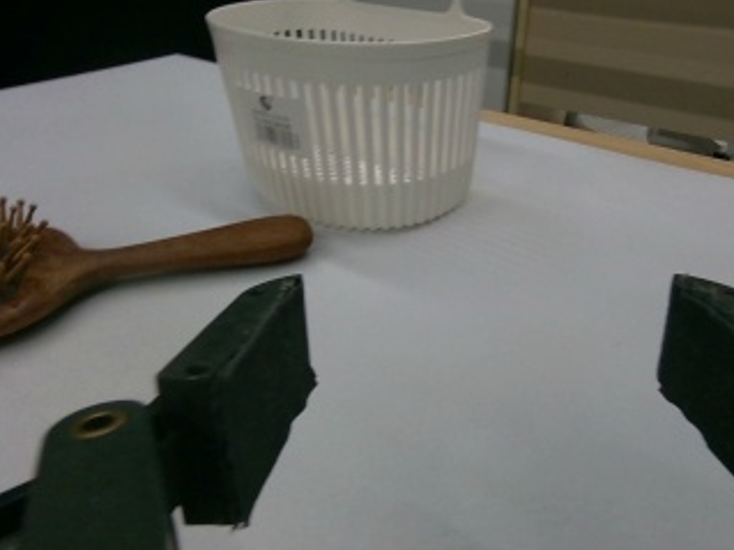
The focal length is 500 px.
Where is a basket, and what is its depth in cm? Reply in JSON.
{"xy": [355, 74], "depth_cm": 22.8}
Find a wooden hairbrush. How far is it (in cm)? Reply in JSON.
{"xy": [24, 268], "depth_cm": 21.3}
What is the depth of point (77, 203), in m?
0.30
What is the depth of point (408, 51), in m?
0.23
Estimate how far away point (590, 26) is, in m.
1.29
